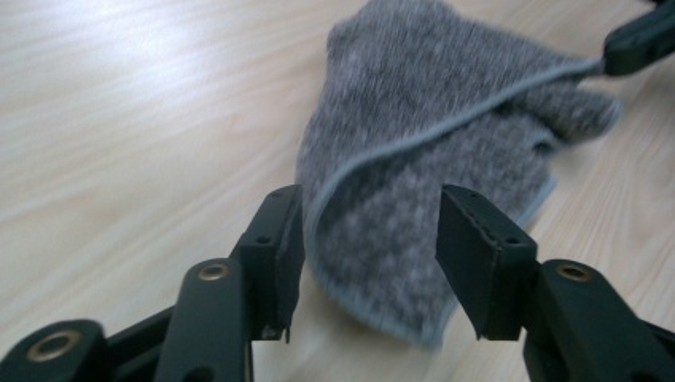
Would you say the point at 58,118 sits under 23 cm away from the camera? Return a boolean. true
Which is farther from the spot the photo was taken from, the point at 569,142 or the point at 171,279? the point at 569,142
Is the point at 148,19 less than 42 cm out from the lens? Return a boolean. true
From the camera's point of view, is the point at 61,285 more than 5.5 cm away? Return a boolean. true
How far off is the point at 220,27 from the point at 171,279 (cm)? 16.9 cm
From the camera, how far is the point at 653,292 (cm)? 15.6 cm
Please tell me the depth of the point at 220,27 as seen from the camera. In cm, please. 22.2 cm
